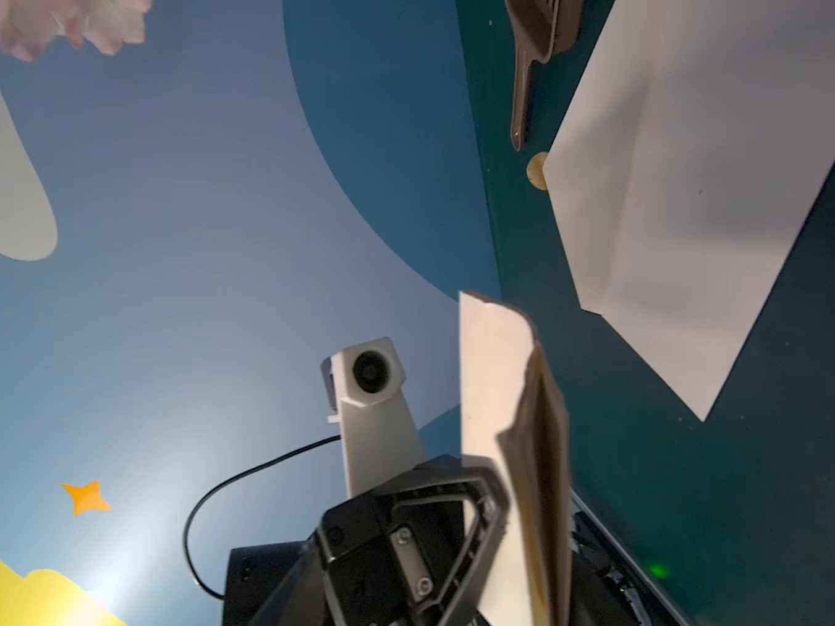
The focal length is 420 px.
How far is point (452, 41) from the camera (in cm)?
51.9
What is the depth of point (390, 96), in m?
0.527
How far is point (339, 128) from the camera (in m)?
0.528
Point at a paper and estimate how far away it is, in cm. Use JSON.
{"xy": [720, 96], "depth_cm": 19.8}
